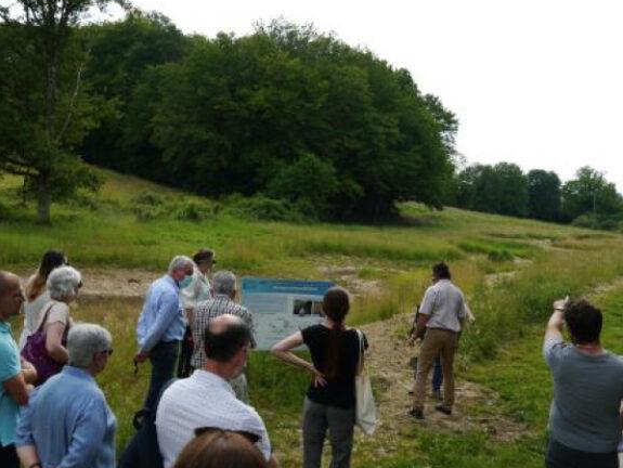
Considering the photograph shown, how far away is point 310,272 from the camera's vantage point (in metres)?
27.4

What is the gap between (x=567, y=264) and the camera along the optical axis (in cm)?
3038

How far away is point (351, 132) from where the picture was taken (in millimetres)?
66351

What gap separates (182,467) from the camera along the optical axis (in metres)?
2.04

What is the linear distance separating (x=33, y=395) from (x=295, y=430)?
4833 millimetres

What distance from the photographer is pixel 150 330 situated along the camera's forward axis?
7.94 meters

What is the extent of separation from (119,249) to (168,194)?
32.2 metres

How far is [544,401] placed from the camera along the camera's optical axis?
10134mm

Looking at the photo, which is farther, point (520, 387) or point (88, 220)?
point (88, 220)

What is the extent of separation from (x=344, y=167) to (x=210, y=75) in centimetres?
1466

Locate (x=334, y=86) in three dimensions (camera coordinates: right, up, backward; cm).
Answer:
(211, 1370, -6732)

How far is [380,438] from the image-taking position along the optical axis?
27.4 feet

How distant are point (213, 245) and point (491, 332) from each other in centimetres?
1972

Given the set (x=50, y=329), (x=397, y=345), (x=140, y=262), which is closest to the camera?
(x=50, y=329)

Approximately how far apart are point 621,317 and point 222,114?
168ft

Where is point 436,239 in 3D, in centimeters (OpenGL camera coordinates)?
(799, -37, -4698)

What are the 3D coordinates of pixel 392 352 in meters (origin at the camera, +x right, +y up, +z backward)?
(1.42, -2.08, -12.90)

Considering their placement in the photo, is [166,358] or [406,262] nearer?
[166,358]

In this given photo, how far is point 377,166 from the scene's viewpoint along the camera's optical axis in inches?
2602

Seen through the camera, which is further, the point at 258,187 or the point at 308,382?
the point at 258,187

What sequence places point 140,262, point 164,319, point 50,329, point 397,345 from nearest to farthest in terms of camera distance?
point 50,329 → point 164,319 → point 397,345 → point 140,262

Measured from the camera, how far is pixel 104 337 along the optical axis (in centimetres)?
394

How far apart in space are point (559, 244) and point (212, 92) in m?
32.4
